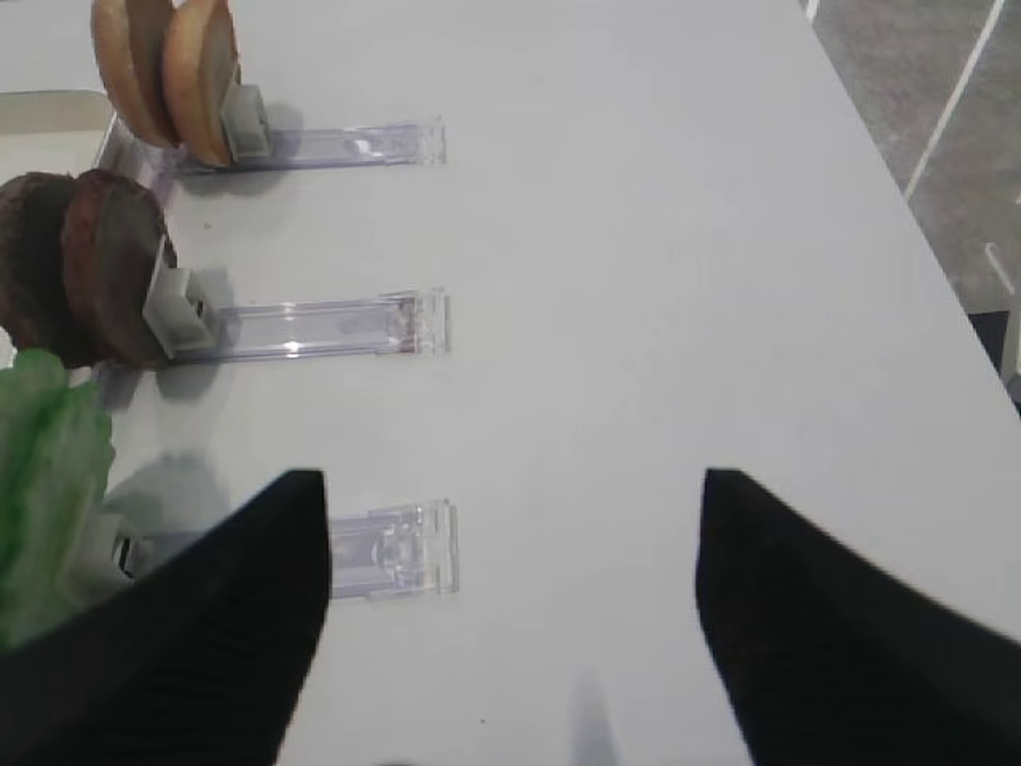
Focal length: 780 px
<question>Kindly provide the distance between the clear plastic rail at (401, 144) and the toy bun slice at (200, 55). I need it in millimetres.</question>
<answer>approximately 127 mm</answer>
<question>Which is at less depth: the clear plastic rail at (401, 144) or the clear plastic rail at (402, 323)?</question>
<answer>the clear plastic rail at (402, 323)</answer>
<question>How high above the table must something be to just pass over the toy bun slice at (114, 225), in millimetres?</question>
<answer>approximately 94 mm</answer>
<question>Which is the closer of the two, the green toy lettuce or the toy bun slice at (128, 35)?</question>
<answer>the green toy lettuce</answer>
